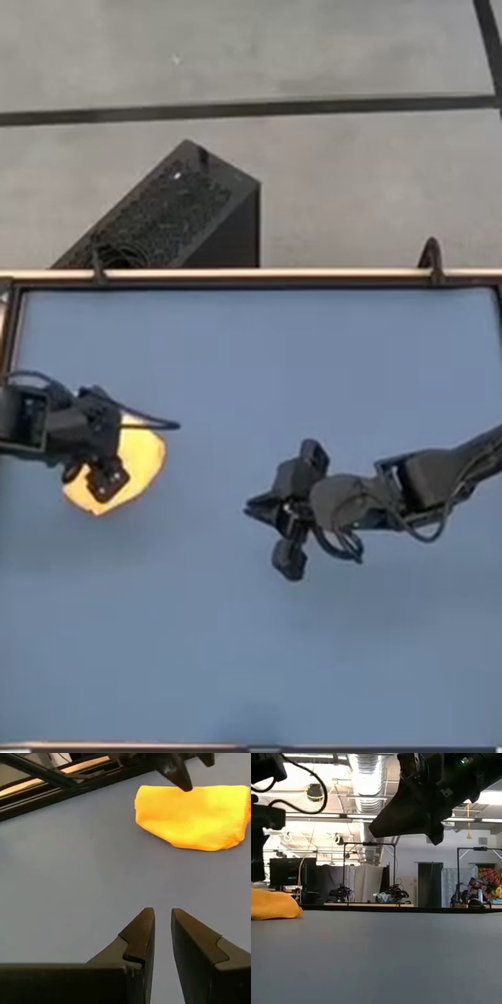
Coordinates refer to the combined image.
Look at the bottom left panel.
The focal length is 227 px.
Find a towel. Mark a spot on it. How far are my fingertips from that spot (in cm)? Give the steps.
Where the fingertips would meet: at (161, 918), depth ≈ 10.9 cm
Towel: at (196, 816), depth ≈ 31.5 cm
Forward = object depth - fingertip depth = 31.5 - 10.9 = 20.6 cm
Right of the fingertips ≈ 6.9 cm
Down from the fingertips ≈ -10.8 cm
Straight-line distance = √(forward² + right² + down²) = √(20.6² + 6.9² + (-10.8)²) = 24.3 cm
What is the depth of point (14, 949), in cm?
28.3
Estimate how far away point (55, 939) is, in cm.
27.7
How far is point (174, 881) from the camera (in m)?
0.290
